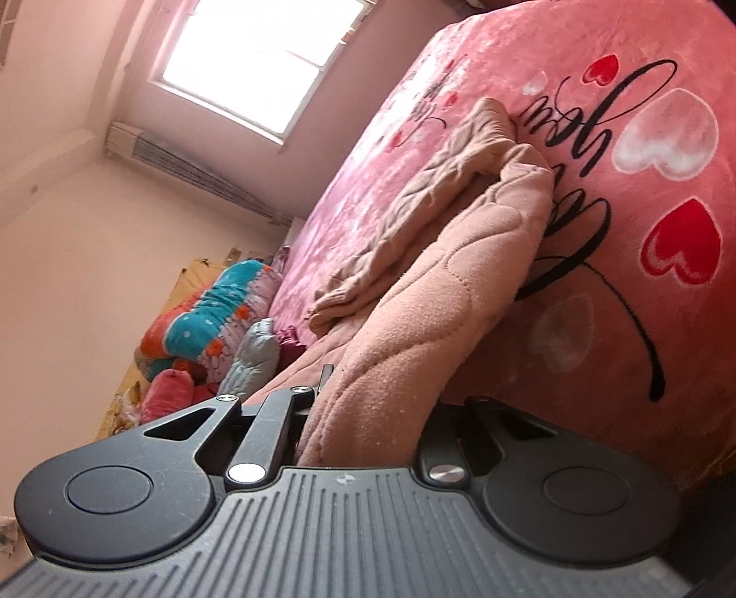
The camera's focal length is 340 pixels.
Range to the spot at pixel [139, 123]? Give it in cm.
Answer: 222.3 centimeters
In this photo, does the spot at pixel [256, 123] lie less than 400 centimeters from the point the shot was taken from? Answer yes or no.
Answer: Yes
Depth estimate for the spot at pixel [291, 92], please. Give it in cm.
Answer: 217.0 centimeters
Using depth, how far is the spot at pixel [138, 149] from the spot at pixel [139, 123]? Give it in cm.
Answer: 23.8 centimeters
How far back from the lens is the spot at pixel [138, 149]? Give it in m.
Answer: 2.320 meters
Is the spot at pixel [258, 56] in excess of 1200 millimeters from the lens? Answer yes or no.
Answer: Yes
